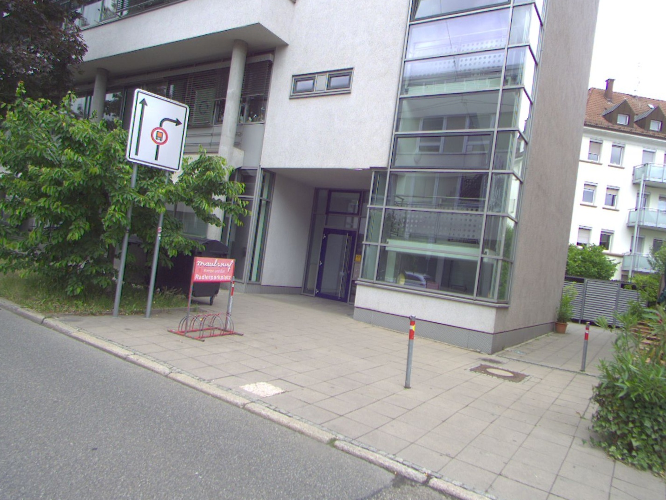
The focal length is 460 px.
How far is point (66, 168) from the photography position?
808 centimetres

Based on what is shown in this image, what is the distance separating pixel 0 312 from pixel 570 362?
10.8 meters

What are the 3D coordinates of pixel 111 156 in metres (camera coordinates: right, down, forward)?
(-3.42, -1.39, 7.28)

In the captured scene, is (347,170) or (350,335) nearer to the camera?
(350,335)

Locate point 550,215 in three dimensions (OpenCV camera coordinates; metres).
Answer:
(6.34, -0.97, 13.11)

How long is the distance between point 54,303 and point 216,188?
3.38 metres

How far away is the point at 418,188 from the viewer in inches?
496

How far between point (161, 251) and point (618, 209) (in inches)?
1347

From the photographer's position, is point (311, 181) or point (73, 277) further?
point (311, 181)

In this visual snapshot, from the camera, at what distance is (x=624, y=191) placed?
1306 inches

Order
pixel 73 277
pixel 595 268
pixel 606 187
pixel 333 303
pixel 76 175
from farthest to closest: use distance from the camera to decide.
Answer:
pixel 606 187 → pixel 595 268 → pixel 333 303 → pixel 73 277 → pixel 76 175

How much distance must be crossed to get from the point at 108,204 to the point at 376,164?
5989mm

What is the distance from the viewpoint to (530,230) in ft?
36.5

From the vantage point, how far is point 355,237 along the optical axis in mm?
14601

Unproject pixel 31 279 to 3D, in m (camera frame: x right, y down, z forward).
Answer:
(-5.82, 0.55, 9.14)

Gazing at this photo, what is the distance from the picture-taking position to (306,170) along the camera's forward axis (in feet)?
42.2

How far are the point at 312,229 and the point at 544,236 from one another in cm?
729

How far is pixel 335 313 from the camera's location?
39.1 ft

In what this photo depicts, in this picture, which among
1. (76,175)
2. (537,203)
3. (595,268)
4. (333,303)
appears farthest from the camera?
(595,268)

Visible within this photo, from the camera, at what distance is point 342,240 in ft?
57.3

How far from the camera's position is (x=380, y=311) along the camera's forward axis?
1088cm

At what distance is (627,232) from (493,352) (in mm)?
30335

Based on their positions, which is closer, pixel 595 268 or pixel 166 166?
pixel 166 166
